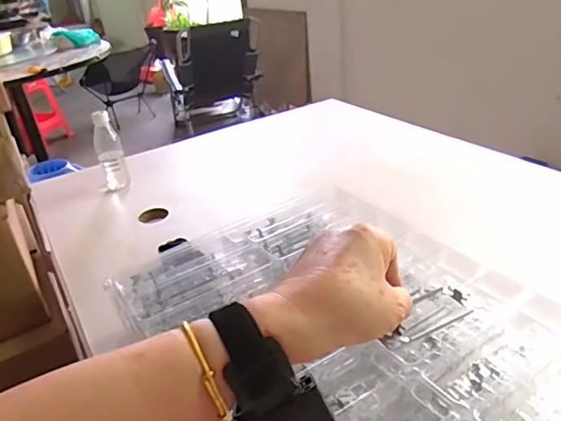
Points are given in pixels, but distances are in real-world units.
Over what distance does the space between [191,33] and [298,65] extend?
65.8 cm

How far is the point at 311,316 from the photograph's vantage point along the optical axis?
0.935ft

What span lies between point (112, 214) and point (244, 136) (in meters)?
0.467

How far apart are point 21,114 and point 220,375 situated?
106.73 inches

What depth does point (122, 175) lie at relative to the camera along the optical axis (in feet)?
3.538

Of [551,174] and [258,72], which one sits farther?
[258,72]

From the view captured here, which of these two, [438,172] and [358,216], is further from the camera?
[438,172]

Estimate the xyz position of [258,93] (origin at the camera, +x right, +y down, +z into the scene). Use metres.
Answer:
(-0.131, -0.689, 2.862)

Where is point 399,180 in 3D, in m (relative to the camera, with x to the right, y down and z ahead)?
(0.234, -0.060, 0.958)

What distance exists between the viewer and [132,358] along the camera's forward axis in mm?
265

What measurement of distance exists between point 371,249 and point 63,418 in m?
0.206

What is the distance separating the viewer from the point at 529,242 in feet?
2.636

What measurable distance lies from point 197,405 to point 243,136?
1.099m

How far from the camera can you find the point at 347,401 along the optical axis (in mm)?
425

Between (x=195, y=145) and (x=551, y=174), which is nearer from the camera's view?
(x=551, y=174)

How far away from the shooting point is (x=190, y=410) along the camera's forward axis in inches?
10.44

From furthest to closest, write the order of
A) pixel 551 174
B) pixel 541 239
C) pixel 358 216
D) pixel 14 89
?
1. pixel 14 89
2. pixel 551 174
3. pixel 541 239
4. pixel 358 216

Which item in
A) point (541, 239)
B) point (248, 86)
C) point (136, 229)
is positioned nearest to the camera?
point (541, 239)

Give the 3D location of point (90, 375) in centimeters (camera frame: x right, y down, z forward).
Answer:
(-9.8, 8.5, 25.3)

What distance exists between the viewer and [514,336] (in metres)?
0.487

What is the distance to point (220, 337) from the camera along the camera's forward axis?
10.97 inches

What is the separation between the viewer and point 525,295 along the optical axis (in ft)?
1.557

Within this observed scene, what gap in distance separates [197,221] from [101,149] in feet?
0.921
